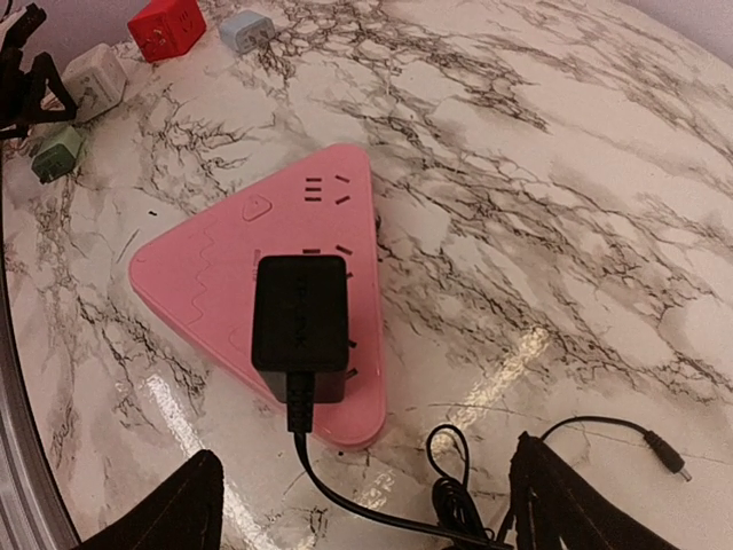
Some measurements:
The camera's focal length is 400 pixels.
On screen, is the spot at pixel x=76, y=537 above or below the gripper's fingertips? Below
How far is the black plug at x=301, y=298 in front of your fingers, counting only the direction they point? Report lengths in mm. 33mm
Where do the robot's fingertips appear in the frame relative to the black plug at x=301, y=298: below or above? Below
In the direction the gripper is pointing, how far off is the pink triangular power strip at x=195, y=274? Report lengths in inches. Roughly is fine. 3in
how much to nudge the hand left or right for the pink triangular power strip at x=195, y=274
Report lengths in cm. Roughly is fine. Left: 7cm
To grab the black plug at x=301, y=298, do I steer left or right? Left
